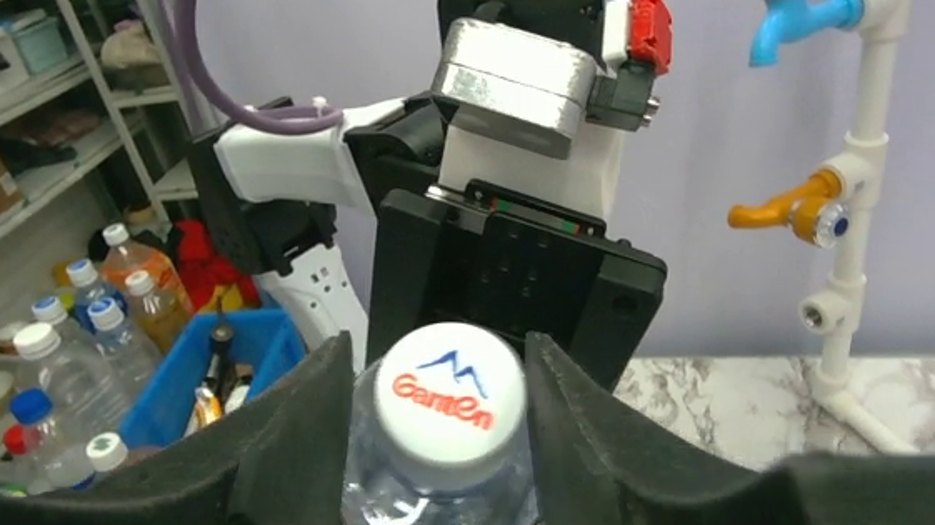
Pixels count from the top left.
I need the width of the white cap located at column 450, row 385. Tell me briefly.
It's about 1.2 inches across.
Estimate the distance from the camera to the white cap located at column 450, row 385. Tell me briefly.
About 5.1 inches.
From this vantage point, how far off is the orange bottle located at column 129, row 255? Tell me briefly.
About 37.0 inches.
